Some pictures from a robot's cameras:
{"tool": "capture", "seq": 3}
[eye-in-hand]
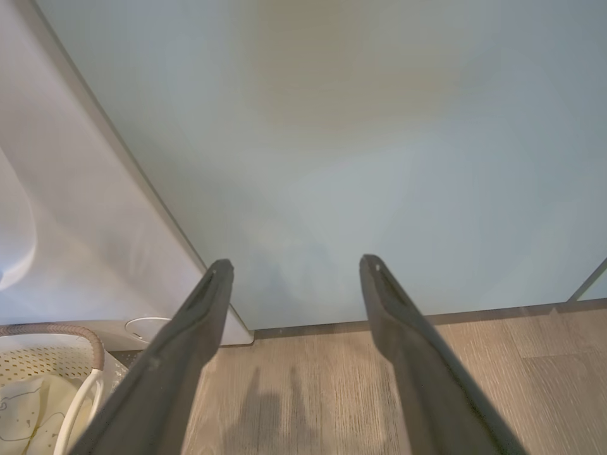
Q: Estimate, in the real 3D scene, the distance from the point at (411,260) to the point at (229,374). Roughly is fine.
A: around 34 cm
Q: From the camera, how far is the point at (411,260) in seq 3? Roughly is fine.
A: around 31 cm
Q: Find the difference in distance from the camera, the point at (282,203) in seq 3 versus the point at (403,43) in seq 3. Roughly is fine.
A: around 8 cm
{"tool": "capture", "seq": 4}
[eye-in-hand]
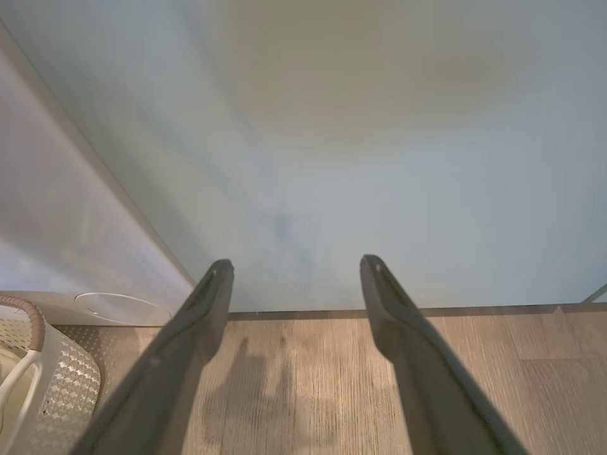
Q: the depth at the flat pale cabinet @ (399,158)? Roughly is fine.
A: around 18 cm
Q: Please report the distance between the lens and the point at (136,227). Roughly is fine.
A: around 23 cm
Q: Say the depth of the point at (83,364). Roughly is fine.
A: around 37 cm
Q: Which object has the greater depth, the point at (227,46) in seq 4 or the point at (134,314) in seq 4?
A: the point at (134,314) in seq 4
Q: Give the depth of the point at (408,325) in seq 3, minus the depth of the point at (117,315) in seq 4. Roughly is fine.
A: -31 cm
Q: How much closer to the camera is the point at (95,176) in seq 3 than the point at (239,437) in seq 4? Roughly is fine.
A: 14 cm
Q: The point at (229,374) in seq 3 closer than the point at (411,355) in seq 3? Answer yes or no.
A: no
